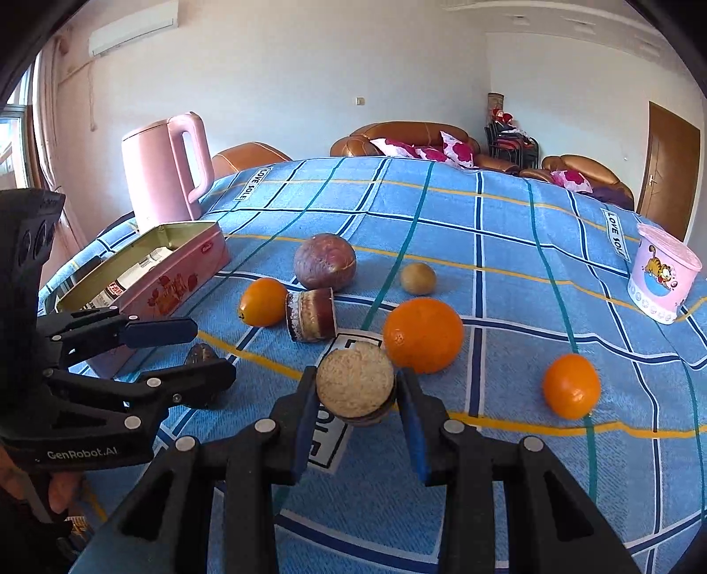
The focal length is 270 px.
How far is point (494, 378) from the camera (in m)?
0.14
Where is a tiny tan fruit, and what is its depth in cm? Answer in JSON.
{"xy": [418, 280], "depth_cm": 20.4}
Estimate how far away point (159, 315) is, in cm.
20.2
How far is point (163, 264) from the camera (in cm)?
19.9
